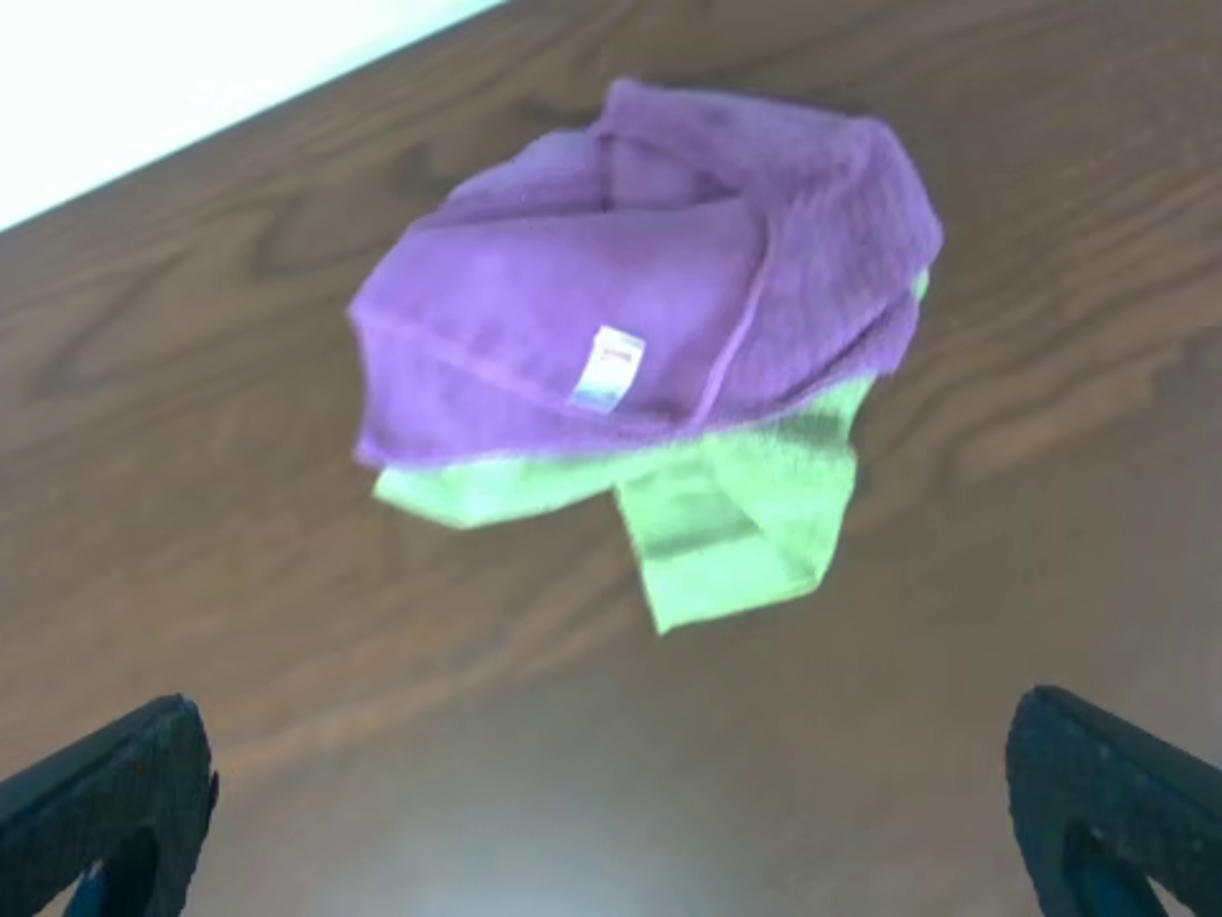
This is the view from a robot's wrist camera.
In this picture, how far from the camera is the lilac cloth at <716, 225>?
About 13.3 inches.
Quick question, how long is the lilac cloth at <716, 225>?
About 10.3 inches.
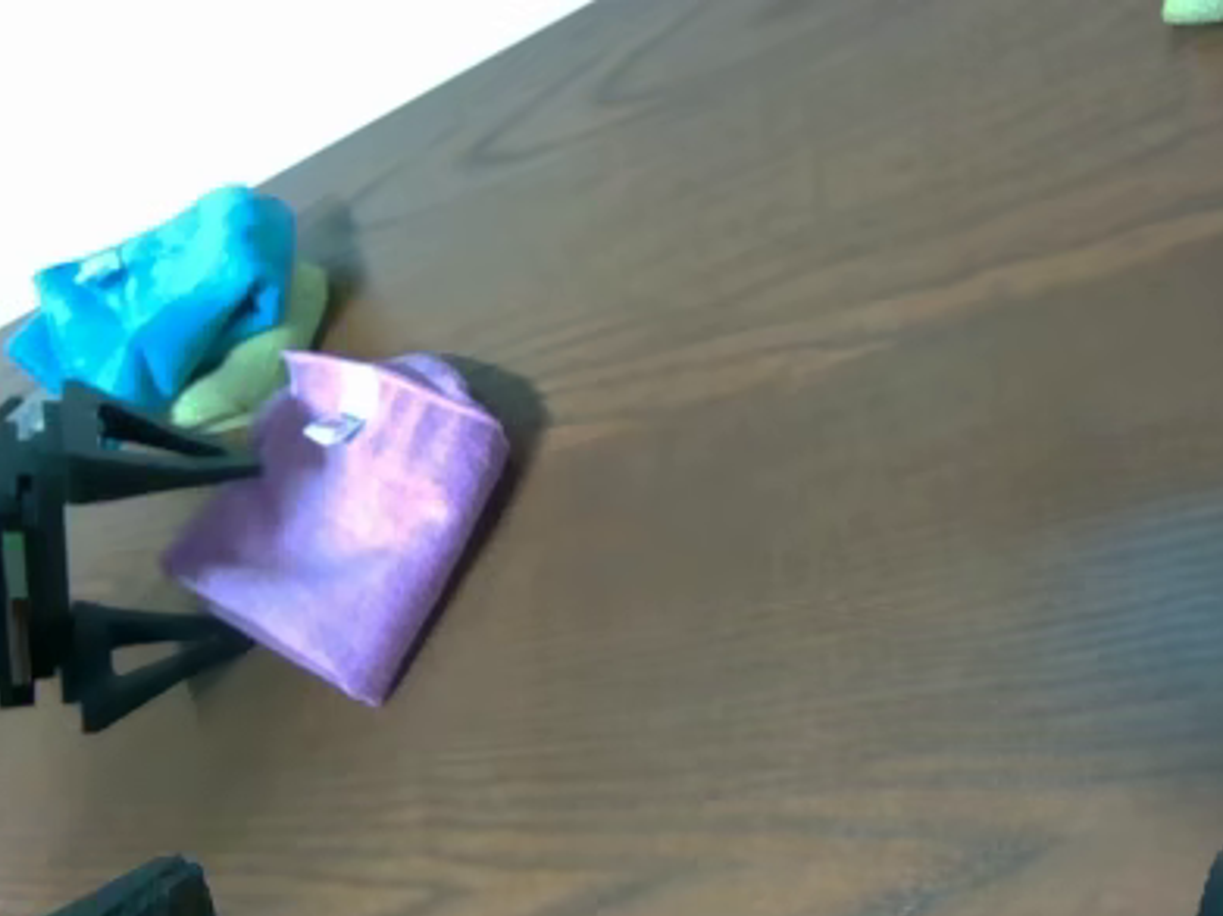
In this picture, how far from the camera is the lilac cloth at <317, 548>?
About 16.7 inches.
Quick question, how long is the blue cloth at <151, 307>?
About 6.3 inches.
